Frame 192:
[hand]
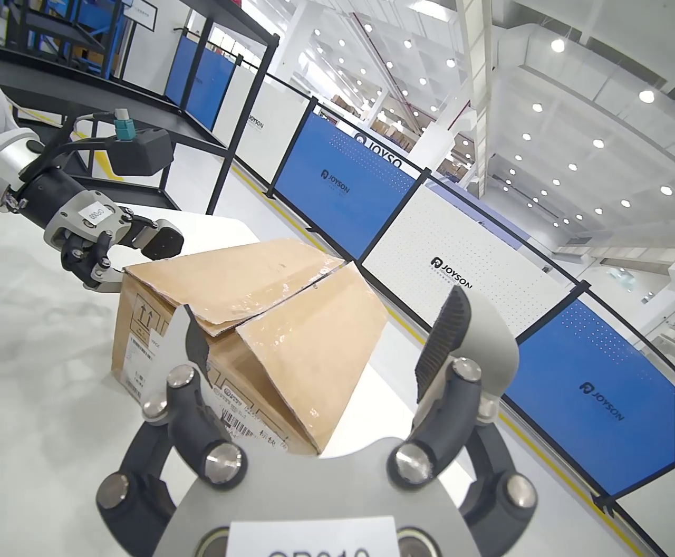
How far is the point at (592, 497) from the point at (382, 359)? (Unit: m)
about 2.06 m

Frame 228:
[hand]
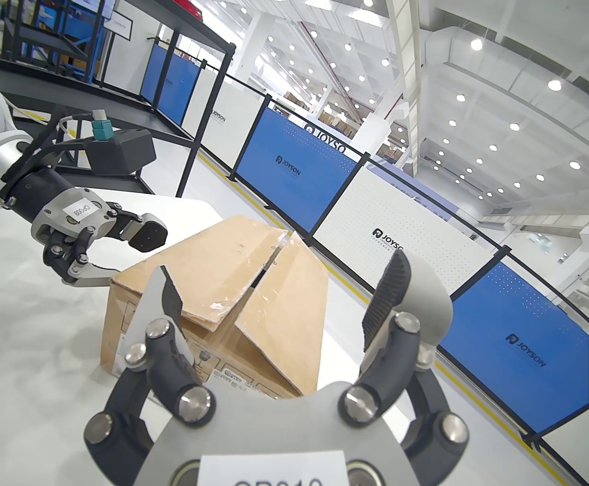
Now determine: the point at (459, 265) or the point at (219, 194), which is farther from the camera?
the point at (219, 194)

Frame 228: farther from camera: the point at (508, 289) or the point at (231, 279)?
the point at (508, 289)

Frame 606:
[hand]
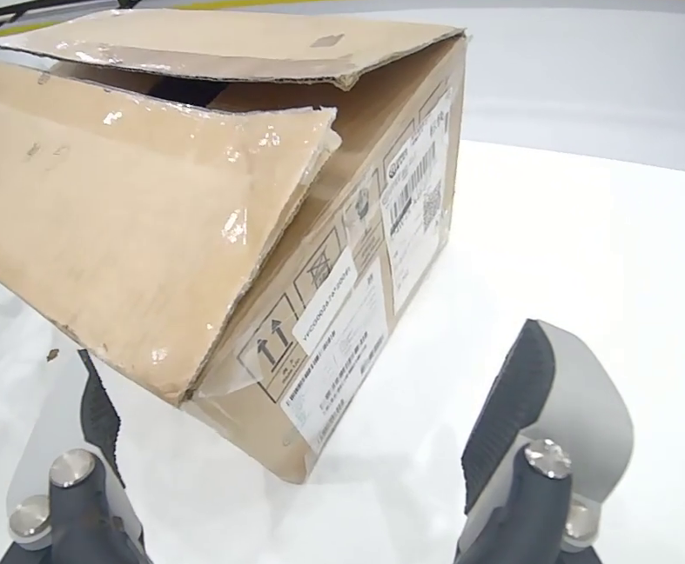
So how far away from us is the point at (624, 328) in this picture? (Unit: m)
about 0.30 m

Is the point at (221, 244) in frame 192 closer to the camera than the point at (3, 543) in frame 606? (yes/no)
no

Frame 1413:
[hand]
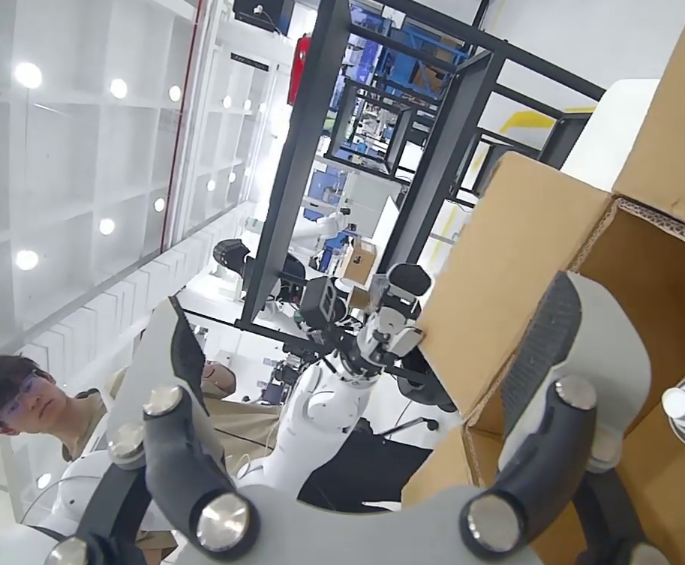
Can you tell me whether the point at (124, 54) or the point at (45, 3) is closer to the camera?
the point at (45, 3)

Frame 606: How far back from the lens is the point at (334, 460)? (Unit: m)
about 0.28 m

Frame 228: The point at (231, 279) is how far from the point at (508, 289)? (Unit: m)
about 2.53 m

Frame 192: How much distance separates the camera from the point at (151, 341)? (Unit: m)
about 0.25 m

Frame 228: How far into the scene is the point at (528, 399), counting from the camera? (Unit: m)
about 1.81 m

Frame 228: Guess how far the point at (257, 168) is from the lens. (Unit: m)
about 3.00 m

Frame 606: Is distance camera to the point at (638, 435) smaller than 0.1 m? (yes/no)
no

